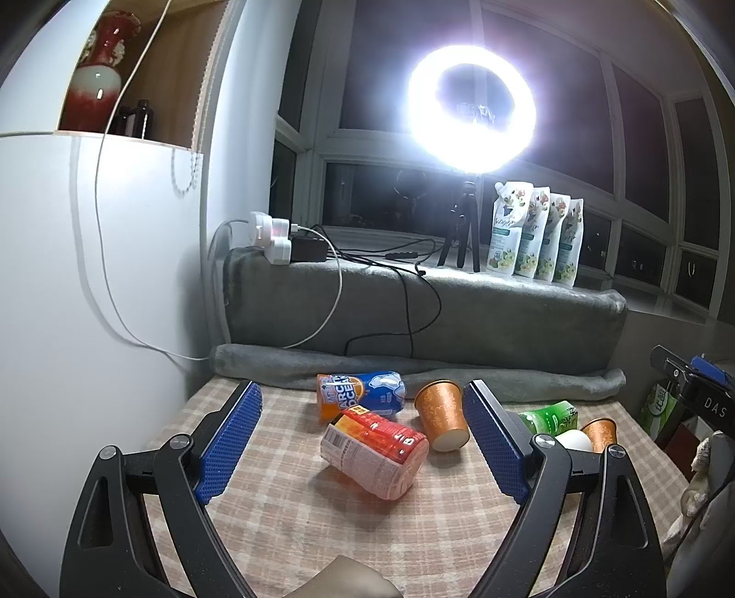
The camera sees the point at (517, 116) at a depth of 41.6 cm.
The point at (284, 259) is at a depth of 43.3 cm.
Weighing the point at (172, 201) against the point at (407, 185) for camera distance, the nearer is the point at (172, 201).
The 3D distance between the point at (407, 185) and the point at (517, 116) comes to 73.2 cm.
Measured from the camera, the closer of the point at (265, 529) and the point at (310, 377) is the point at (265, 529).
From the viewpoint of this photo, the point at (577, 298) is 42.6 cm away.
